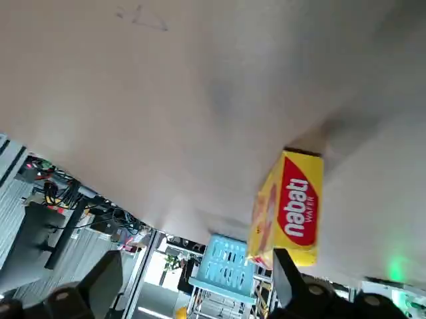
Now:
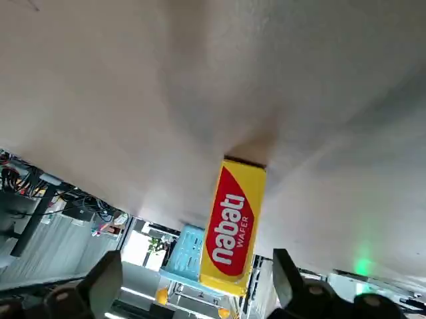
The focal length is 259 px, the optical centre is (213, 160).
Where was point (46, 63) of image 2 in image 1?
[151, 72]
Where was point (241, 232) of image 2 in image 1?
[308, 209]
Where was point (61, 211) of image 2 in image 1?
[89, 225]
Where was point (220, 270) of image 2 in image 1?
[294, 242]
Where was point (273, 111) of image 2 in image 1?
[345, 100]
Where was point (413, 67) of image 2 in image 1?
out of view
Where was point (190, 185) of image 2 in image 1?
[238, 183]
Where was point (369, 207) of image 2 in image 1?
[417, 189]
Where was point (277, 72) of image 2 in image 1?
[357, 66]
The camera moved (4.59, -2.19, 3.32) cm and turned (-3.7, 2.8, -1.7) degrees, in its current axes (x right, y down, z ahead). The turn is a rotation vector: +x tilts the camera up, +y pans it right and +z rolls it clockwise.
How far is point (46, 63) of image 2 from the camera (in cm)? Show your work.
Same point in image 1: (151, 72)
Lens distortion: small
With the camera's turn undone = (151, 72) rotated by (3.7, -2.8, 1.7) degrees = (139, 50)
Parallax in x = 139 - 46 = 93 px
Pixels from centre = 139 - 213 = -74 px
Depth = (focal length * move right - pixels from centre * move ahead) / parallax = (259 * 4.59 - (-74) * 3.32) / 93 = (1188.81 - (-245.68)) / 93 = 1434.49 / 93 = 15.4 cm
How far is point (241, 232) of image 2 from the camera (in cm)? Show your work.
Same point in image 1: (308, 209)
Lens distortion: small
With the camera's turn undone = (308, 209) rotated by (3.7, -2.8, 1.7) degrees = (292, 194)
Parallax in x = 292 - 241 = 51 px
Pixels from centre = 292 - 213 = 79 px
Depth = (focal length * move right - pixels from centre * move ahead) / parallax = (259 * 4.59 - 79 * 3.32) / 51 = (1188.81 - 262.28) / 51 = 926.53 / 51 = 18.2 cm
